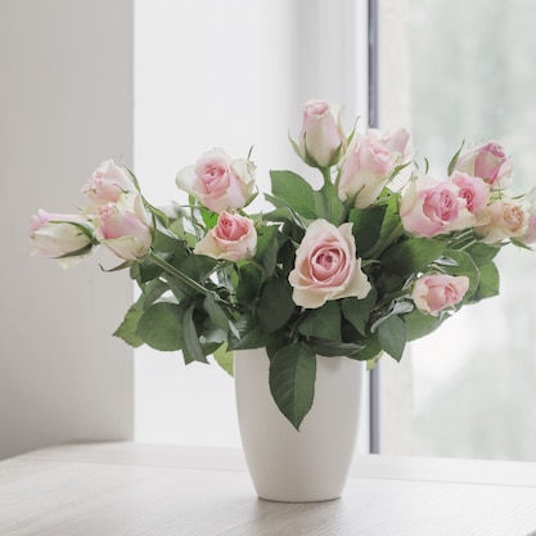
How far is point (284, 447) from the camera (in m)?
2.030
